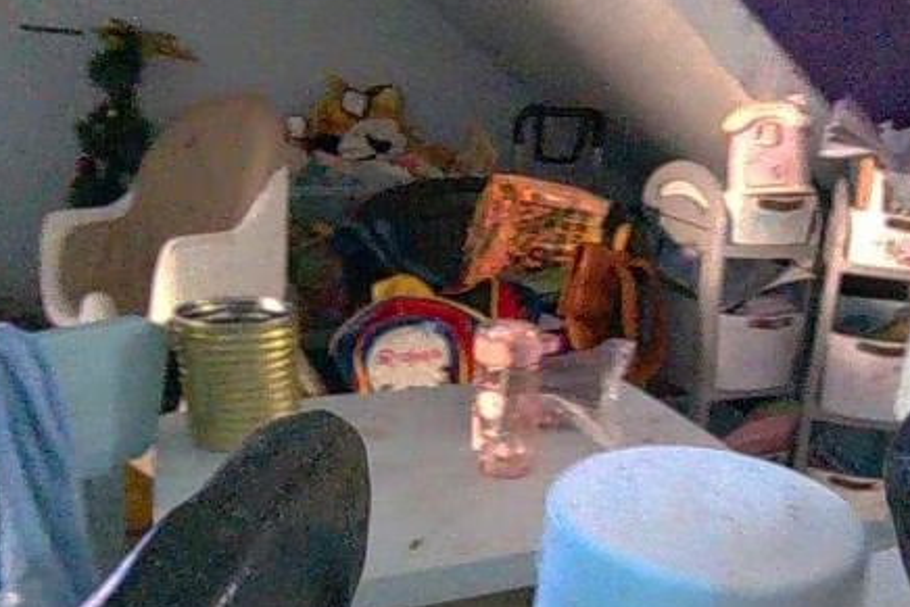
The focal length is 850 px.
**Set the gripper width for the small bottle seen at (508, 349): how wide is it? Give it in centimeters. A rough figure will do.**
8 centimeters.

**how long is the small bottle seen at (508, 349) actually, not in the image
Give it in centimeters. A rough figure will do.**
19 centimeters.

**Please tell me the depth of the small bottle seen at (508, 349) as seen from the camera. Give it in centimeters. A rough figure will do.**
97 centimeters.

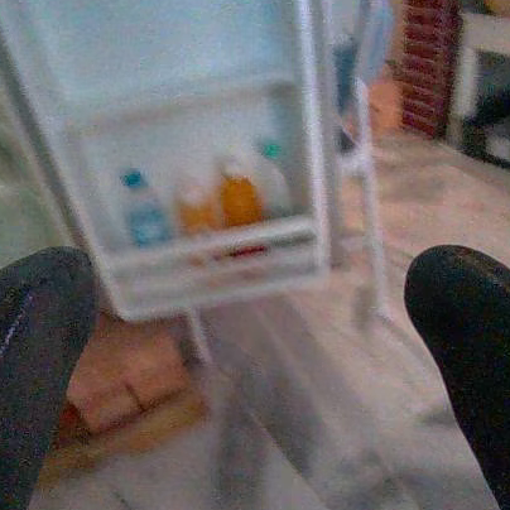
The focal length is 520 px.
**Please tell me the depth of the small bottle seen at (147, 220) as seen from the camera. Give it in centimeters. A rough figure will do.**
77 centimeters.

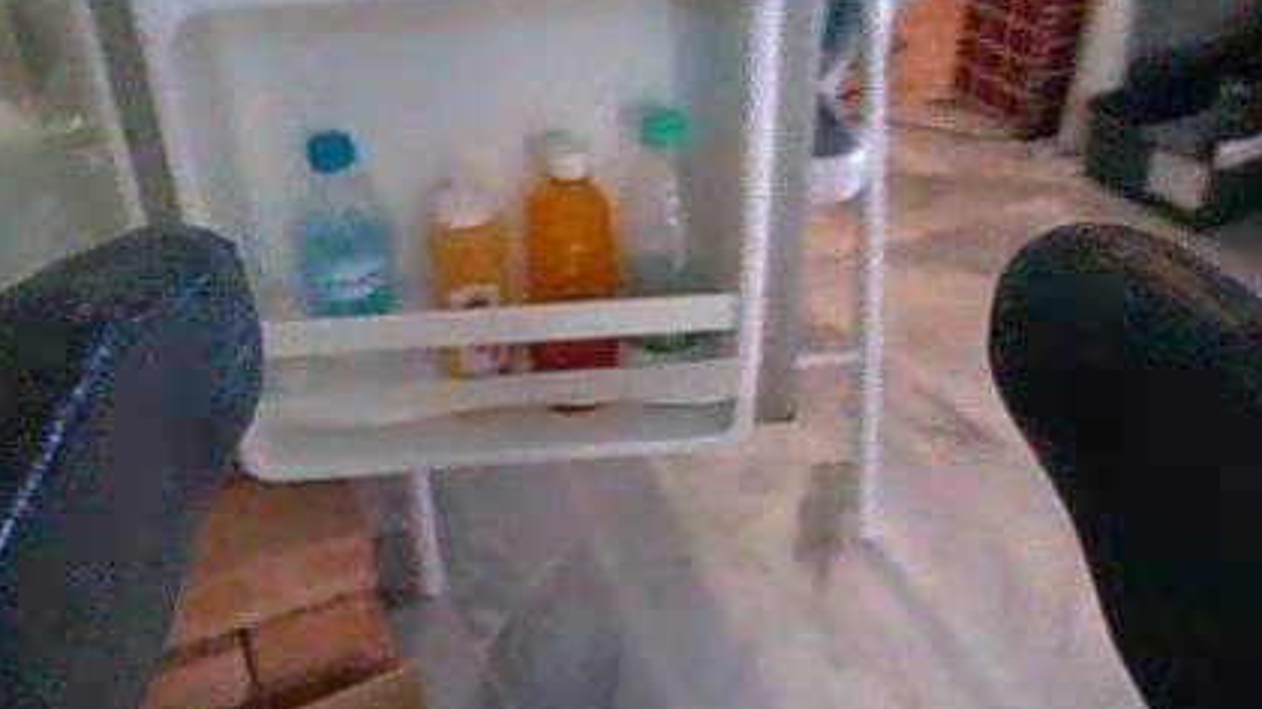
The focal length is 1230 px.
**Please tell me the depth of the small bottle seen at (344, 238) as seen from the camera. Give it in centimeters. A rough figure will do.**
78 centimeters.

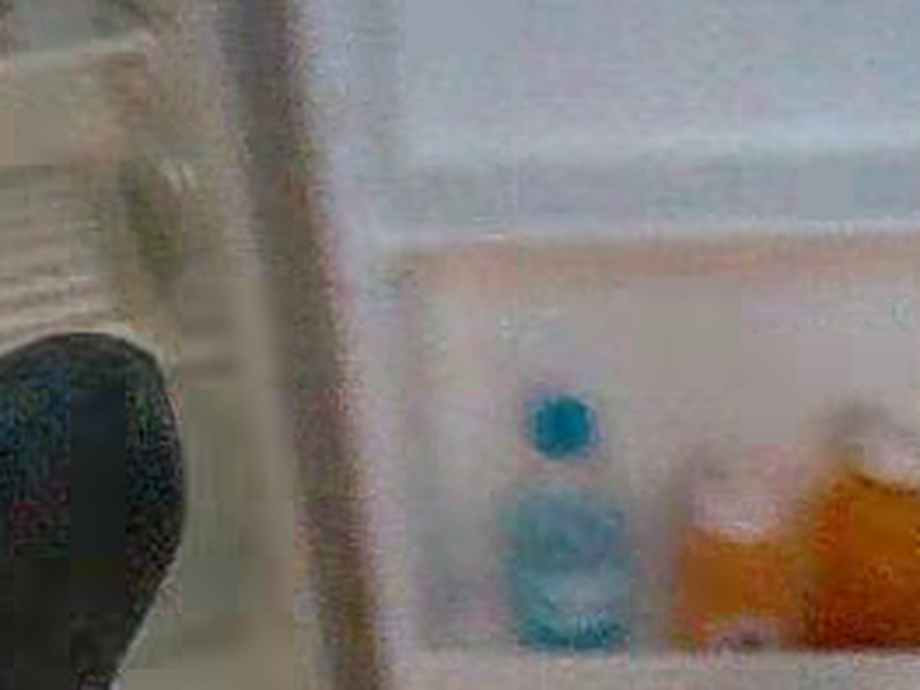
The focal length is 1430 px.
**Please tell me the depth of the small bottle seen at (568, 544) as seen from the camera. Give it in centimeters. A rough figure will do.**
66 centimeters.

